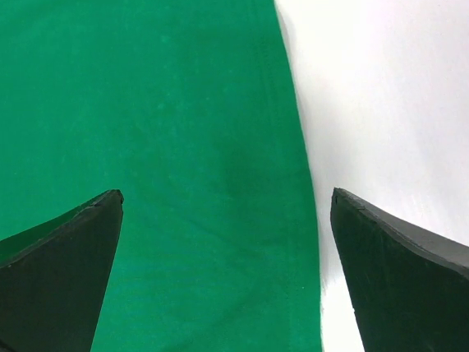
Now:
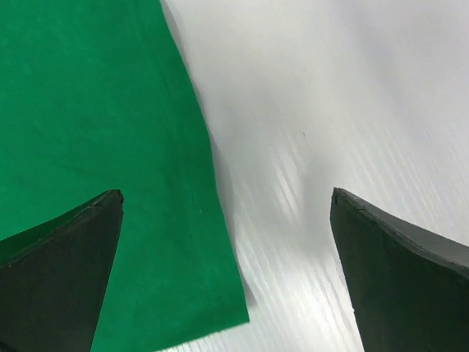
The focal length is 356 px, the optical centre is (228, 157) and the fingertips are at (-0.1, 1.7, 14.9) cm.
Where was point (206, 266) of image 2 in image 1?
[294, 336]
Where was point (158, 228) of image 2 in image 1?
[257, 290]
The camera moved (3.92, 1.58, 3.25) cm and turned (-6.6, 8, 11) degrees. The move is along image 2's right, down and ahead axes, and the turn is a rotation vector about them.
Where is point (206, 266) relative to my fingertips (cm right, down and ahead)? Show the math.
Match in image 1: (294, 336)
Lens distortion: small
Without the rotation = (294, 336) rotated by (6.6, -8, -11) degrees = (269, 274)
Disparity in x = 269 - 206 = 63 px
Pixels from centre = 269 - 228 = 41 px
Depth = (focal length * move right - pixels from centre * move ahead) / disparity = (356 * 3.92 - 41 * 3.25) / 63 = (1395.52 - 133.25) / 63 = 1262.27 / 63 = 20.0 cm
Right of the camera = (x - centre x) * depth / focal length = (206 - 228) * 20.0 / 356 = -1.2 cm
Down from the camera = (y - centre y) * depth / focal length = (266 - 157) * 20.0 / 356 = 6.1 cm
From the fingertips = (right, down, depth) - fingertips = (-1.2, 6.1, 20.0) - (-0.1, 1.7, 14.9) = (-1.1, 4.4, 5.1) cm
Between the fingers? no
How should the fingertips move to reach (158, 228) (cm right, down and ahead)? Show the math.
Match in image 1: (257, 290)
Lens distortion: small
Without the rotation = (257, 290) rotated by (6.6, -8, -11) degrees = (227, 242)
Disparity in x = 227 - 158 = 69 px
Pixels from centre = 227 - 228 = -1 px
Depth = (focal length * move right - pixels from centre * move ahead) / disparity = (356 * 3.92 - (-1) * 3.25) / 69 = (1395.52 - (-3.25)) / 69 = 1398.77 / 69 = 20.3 cm
Right of the camera = (x - centre x) * depth / focal length = (158 - 228) * 20.3 / 356 = -4.0 cm
Down from the camera = (y - centre y) * depth / focal length = (228 - 157) * 20.3 / 356 = 4.0 cm
From the fingertips = (right, down, depth) - fingertips = (-4.0, 4.0, 20.3) - (-0.1, 1.7, 14.9) = (-3.9, 2.3, 5.4) cm
Between the fingers? no
